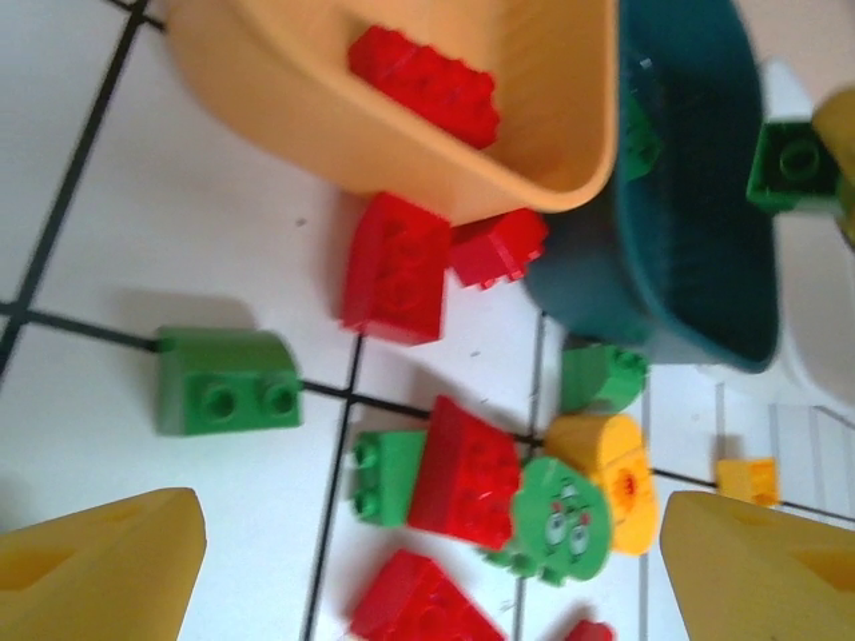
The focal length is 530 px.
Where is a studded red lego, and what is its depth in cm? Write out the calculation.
Position in the image: (468, 484)
Edges: (457, 537), (484, 421)
Span in pixels = √((484 − 457)² + (537 − 421)²) = 119 px
Real span ≈ 4.0 cm
Distance from the camera = focal length × real span ÷ span in pixels = 530 × 4.0 ÷ 119 = 17.8 cm
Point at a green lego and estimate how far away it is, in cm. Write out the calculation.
Position in the image: (227, 379)
Edges: (159, 381), (299, 381)
Span in pixels = 299 − 159 = 140 px
Real span ≈ 3.8 cm
Distance from the camera = focal length × real span ÷ span in pixels = 530 × 3.8 ÷ 140 = 14.4 cm
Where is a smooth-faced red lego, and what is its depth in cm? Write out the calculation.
Position in the image: (402, 243)
Edges: (390, 339), (404, 201)
Span in pixels = √((404 − 390)² + (339 − 201)²) = 139 px
Real span ≈ 5.0 cm
Distance from the camera = focal length × real span ÷ span in pixels = 530 × 5.0 ÷ 139 = 19.1 cm
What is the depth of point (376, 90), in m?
0.19
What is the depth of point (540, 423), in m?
0.25
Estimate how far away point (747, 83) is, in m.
0.34
